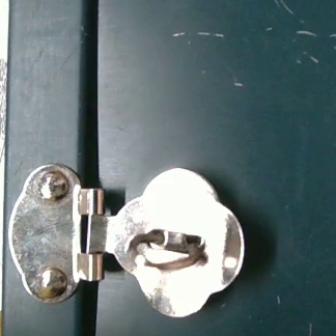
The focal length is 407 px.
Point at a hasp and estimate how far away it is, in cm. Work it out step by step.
Location: (117, 242)
Opposite edges: (8, 237), (243, 245)
Size in the image = √((243 - 8)² + (245 - 237)²) = 235 px
True size ≈ 4.0 cm
Distance from the camera = focal length × true size / size in the image = 407 × 4.0 / 235 = 6.9 cm
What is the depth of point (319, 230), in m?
0.07
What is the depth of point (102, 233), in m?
0.07
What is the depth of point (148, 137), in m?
0.07
